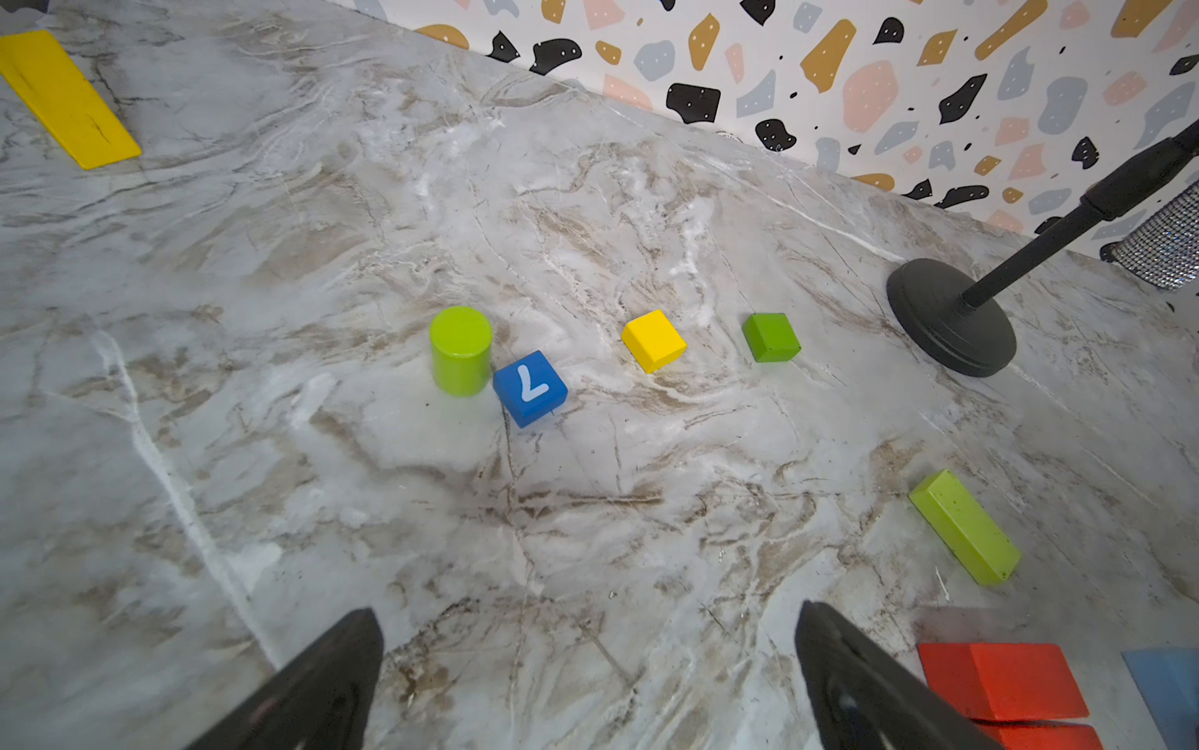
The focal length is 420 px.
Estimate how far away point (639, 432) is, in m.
0.250
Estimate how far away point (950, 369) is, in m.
0.351
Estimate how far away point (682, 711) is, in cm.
18.9
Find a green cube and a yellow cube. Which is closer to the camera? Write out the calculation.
Green cube: at (770, 336), depth ≈ 29.3 cm
Yellow cube: at (653, 339), depth ≈ 26.6 cm
Depths: 26.6 < 29.3
Closer: yellow cube
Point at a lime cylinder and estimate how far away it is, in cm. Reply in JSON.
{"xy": [461, 350], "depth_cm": 20.2}
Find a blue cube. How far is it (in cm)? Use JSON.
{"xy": [531, 388], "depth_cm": 22.7}
